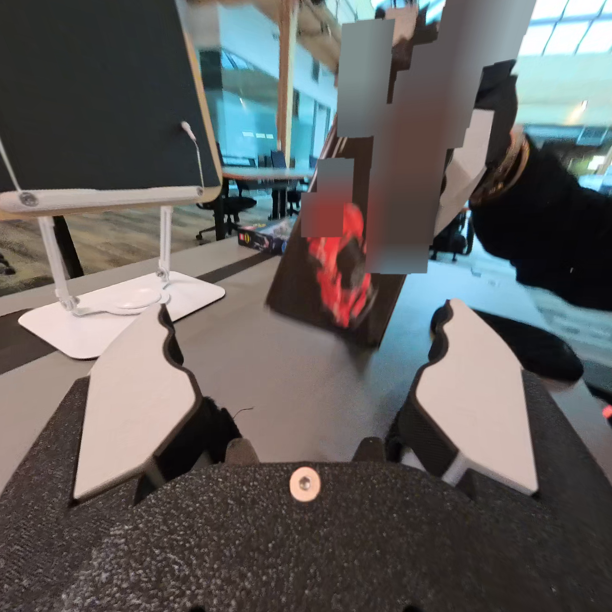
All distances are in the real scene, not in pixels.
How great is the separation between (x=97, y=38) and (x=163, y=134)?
0.093 metres

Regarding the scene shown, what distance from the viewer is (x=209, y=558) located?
0.041 metres

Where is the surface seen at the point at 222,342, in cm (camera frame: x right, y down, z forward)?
(-10.8, 4.7, 33.0)

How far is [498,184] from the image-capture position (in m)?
0.250

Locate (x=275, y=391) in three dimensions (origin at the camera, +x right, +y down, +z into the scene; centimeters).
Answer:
(-3.2, 9.0, 26.8)

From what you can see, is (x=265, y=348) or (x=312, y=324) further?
(x=265, y=348)

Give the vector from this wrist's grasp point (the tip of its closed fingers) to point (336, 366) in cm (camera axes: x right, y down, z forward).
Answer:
(3.7, 8.2, 16.6)

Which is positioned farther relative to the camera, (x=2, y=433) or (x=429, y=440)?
(x=2, y=433)

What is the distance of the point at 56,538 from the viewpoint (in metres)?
0.047

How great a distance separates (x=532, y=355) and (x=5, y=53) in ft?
2.052

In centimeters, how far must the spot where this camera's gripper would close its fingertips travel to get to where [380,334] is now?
4.8

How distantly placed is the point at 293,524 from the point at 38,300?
1.689 feet

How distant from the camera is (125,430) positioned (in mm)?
64

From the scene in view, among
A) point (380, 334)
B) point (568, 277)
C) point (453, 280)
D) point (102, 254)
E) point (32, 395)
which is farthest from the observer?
point (102, 254)

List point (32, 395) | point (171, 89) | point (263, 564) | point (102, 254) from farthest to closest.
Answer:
point (102, 254) → point (171, 89) → point (32, 395) → point (263, 564)

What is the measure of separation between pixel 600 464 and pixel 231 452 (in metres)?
0.345

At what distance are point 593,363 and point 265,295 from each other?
0.562m

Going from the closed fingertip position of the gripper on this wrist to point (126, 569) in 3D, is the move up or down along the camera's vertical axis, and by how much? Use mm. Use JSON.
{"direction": "down", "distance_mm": 50}

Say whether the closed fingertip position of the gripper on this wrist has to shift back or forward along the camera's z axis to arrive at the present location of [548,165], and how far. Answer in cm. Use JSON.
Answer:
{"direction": "forward", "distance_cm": 10.7}

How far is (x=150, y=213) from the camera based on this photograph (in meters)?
3.936

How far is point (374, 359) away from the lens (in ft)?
1.083

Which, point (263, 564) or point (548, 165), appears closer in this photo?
point (263, 564)

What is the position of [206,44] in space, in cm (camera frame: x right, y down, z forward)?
(-168.0, -442.9, 434.3)

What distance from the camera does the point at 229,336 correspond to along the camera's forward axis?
0.344 m

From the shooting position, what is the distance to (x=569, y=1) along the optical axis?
13.517ft

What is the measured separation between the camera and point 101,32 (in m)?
0.272

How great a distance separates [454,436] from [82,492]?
0.269 feet
